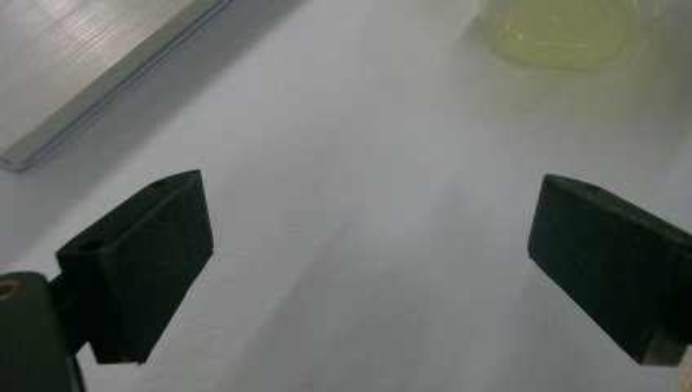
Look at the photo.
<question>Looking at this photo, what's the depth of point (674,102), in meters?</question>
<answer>Its depth is about 0.15 meters.</answer>
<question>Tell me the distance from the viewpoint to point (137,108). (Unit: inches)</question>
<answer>The camera is 7 inches from point (137,108).</answer>
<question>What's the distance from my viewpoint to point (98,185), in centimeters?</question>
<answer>Its depth is about 17 centimeters.</answer>
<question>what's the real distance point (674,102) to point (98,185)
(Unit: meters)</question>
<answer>It comes to 0.27 meters.</answer>
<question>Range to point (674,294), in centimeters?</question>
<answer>The depth is 6 centimeters.</answer>
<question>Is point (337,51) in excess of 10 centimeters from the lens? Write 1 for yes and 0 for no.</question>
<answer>1</answer>
